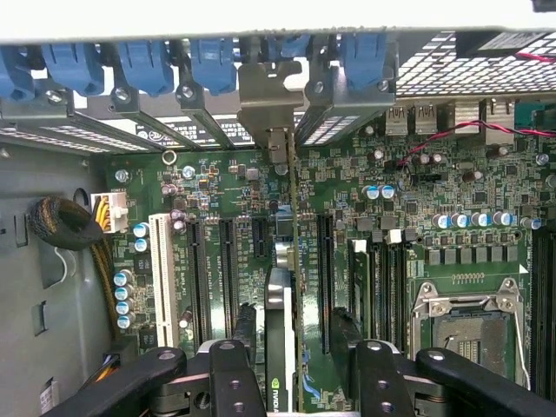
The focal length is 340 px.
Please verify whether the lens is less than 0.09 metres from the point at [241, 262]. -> No
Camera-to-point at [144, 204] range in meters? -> 0.215 metres
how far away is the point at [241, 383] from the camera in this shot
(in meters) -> 0.080 metres
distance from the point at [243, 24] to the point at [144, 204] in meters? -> 0.172 metres
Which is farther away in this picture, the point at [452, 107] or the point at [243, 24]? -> The point at [452, 107]
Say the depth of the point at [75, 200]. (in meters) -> 0.192 metres
